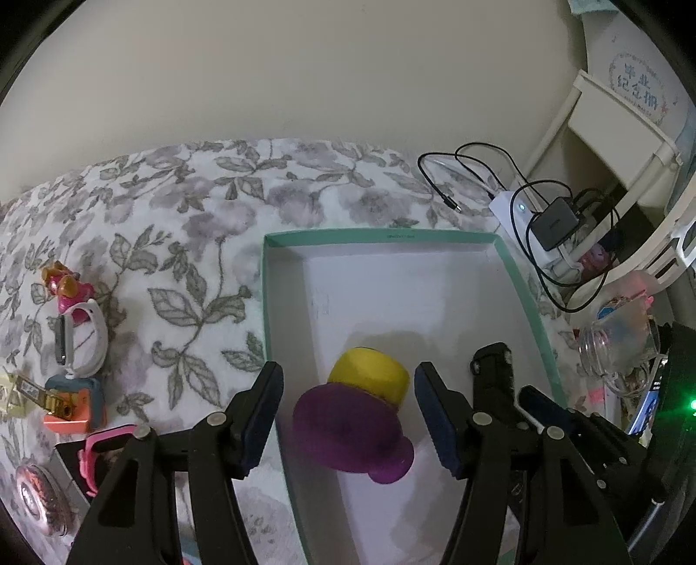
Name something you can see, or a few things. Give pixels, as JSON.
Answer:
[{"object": "blurred jar", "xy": [617, 343]}]

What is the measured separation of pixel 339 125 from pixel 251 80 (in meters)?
0.146

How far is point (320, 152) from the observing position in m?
0.298

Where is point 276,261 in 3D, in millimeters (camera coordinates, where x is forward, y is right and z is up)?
(201, -55, 29)

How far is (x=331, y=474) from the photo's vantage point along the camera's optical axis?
0.141 metres

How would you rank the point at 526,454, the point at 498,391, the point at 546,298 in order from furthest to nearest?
the point at 546,298 → the point at 498,391 → the point at 526,454

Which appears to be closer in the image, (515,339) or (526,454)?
(526,454)

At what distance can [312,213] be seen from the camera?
0.239 metres

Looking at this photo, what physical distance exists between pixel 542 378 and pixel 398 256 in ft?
0.588

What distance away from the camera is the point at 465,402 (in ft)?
0.267

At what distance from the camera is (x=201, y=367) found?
0.160 metres

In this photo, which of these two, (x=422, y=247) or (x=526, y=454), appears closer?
(x=526, y=454)

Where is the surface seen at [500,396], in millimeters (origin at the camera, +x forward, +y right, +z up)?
(154, 106, -67)

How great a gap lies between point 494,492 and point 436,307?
180mm

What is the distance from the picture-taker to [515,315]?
0.225 meters

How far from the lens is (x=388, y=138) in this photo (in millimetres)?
353

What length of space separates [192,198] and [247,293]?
0.437 feet

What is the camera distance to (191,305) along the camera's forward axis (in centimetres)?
17.9
